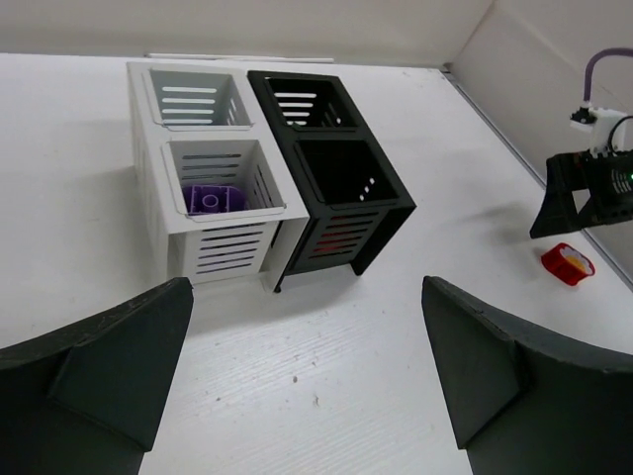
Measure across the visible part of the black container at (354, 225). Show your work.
Real size ≈ 22.1 cm
Opposite edges: (320, 76), (355, 272)
Size in the image = √((355 - 320)² + (272 - 76)²) = 199 px
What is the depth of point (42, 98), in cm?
44.8
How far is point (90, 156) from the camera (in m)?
0.424
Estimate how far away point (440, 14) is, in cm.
76.7
